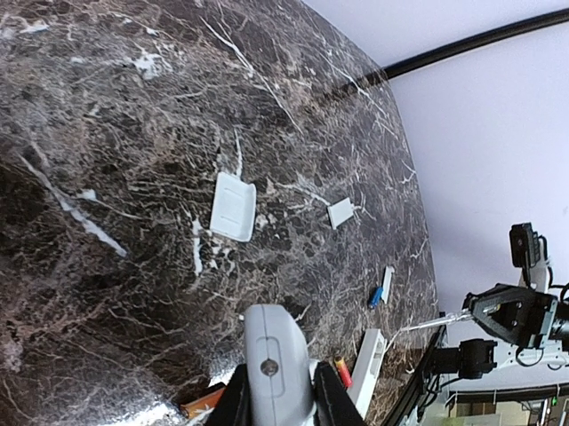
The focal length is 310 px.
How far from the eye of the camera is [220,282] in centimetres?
21.5

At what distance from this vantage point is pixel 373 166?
1.614ft

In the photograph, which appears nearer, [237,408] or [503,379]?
[237,408]

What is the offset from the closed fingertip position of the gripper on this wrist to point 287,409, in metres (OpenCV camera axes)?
(0.000, -0.002, -0.022)

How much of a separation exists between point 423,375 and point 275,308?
0.612 meters

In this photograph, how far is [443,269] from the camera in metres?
0.767

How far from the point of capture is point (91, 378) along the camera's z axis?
0.130 metres

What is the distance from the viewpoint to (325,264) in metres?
0.323

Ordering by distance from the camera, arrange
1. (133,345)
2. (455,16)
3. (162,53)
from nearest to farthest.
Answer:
(133,345) → (162,53) → (455,16)

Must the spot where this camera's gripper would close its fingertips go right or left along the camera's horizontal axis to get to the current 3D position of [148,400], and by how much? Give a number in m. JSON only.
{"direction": "left", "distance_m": 0.081}

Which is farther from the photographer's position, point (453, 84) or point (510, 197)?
point (453, 84)

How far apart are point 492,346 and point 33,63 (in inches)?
31.26

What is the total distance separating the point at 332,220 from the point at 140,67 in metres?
0.254

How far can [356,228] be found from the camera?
1.295ft

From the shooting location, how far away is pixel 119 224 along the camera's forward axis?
16.5cm

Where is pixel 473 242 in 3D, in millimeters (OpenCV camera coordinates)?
(535, 77, 710)

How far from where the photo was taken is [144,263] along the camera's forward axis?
17.4cm

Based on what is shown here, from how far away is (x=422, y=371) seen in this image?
0.519m

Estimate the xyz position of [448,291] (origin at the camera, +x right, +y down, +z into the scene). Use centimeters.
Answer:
(49.0, 22.0, 75.8)

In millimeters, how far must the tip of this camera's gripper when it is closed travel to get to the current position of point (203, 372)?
121

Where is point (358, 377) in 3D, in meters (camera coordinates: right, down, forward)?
(0.095, 0.190, 0.311)

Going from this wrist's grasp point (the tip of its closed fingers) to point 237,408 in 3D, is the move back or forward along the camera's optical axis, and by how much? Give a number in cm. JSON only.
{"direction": "back", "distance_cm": 2.7}

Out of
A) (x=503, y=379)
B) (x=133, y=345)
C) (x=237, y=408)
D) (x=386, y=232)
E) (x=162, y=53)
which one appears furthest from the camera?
(x=503, y=379)

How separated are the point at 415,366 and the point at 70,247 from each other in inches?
23.75

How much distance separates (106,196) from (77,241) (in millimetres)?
33

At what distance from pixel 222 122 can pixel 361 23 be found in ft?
1.746

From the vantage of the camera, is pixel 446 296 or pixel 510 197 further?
pixel 446 296
